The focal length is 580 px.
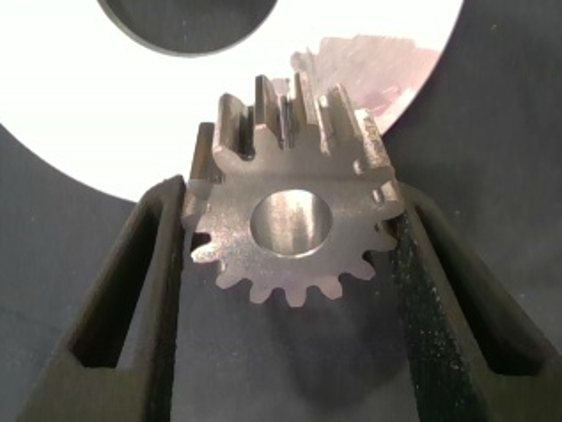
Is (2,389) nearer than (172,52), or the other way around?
(172,52)

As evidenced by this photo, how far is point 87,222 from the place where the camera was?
17.6 centimetres

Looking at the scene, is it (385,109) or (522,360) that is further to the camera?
(385,109)

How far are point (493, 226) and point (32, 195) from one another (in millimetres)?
141

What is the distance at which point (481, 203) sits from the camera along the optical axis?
17.7 cm

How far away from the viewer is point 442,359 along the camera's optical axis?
90 mm

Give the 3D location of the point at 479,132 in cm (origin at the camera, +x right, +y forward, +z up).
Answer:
(5.6, 16.7, 2.2)

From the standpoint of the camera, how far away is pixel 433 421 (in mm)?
94

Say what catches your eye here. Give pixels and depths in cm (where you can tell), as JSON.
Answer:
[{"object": "white ring plate", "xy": [23, 93]}, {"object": "smaller gear", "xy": [288, 215], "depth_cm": 11.7}]

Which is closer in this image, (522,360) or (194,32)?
(522,360)

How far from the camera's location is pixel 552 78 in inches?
6.36

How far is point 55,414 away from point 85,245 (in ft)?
0.39

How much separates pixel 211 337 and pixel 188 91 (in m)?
0.09

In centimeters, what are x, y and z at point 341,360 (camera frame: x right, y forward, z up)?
(2.1, 20.2, -5.2)

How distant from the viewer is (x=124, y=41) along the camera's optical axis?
5.73 inches

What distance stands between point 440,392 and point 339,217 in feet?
0.12

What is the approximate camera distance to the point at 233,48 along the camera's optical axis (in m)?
0.15

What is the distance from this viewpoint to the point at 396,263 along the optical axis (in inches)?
4.66
